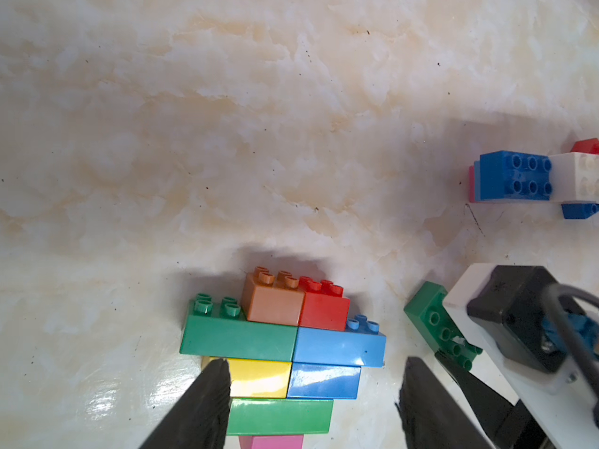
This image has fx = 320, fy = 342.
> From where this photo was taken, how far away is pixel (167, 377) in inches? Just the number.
7.8
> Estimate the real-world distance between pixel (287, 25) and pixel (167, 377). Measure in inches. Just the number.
9.0
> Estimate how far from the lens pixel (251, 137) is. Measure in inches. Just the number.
8.2
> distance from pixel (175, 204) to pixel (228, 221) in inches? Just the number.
1.3
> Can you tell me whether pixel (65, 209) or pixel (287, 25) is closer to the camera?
pixel (65, 209)
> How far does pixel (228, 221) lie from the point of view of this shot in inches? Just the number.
8.1
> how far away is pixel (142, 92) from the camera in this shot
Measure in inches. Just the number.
7.4
